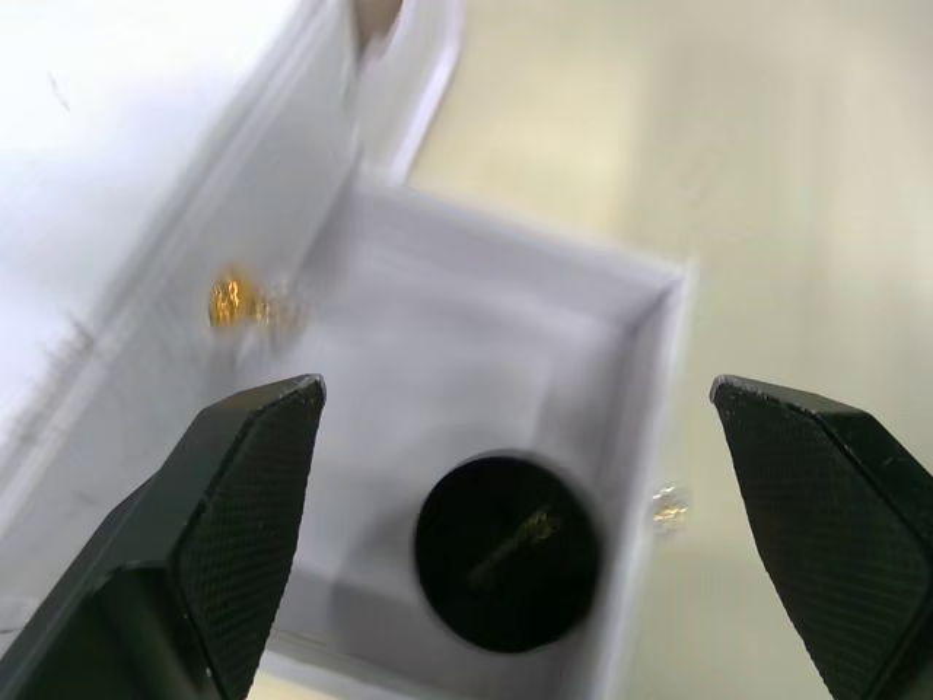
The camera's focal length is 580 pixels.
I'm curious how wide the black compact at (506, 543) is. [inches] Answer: I'd estimate 1.8 inches.
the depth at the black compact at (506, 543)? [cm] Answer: Somewhere near 14.6 centimetres.
